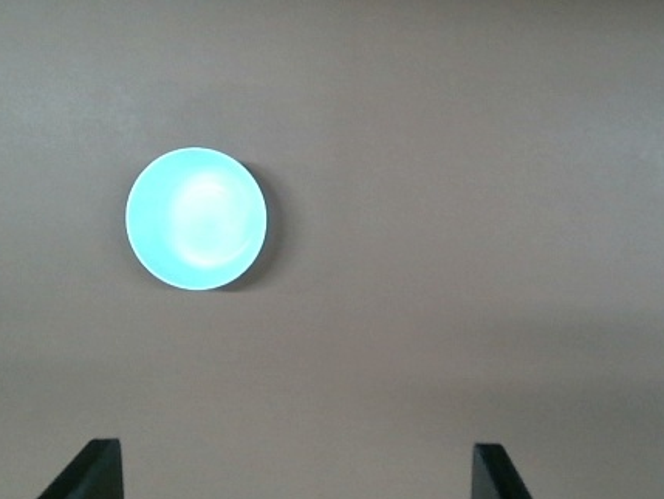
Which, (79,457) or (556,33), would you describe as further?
(556,33)

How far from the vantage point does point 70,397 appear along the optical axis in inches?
22.27

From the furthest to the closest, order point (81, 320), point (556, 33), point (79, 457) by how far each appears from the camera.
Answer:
point (81, 320), point (556, 33), point (79, 457)

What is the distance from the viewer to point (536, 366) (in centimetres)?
54.5

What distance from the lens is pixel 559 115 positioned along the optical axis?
53.0cm

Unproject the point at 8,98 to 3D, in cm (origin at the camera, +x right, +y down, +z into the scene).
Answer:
(-29.7, -13.9, 54.9)

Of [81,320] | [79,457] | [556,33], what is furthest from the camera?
[81,320]

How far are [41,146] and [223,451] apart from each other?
32.8 cm

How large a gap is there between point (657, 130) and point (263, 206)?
14.07 inches

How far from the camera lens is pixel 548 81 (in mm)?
529

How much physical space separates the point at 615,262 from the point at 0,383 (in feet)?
1.904

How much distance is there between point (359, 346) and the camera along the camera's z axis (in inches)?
21.69

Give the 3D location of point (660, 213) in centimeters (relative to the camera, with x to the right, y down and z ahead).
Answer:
(29.7, -3.3, 53.2)

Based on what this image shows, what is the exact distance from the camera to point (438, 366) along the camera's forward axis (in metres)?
0.549

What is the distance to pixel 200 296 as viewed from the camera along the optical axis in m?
0.555

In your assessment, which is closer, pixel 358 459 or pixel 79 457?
pixel 79 457

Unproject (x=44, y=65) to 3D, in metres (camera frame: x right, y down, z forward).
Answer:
(-0.263, -0.168, 0.546)

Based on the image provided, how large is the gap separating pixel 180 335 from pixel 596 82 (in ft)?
1.450

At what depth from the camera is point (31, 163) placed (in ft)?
1.814

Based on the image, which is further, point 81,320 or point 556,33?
point 81,320

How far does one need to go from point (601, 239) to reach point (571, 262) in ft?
0.110

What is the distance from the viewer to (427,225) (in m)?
0.542

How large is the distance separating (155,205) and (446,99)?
0.907 feet
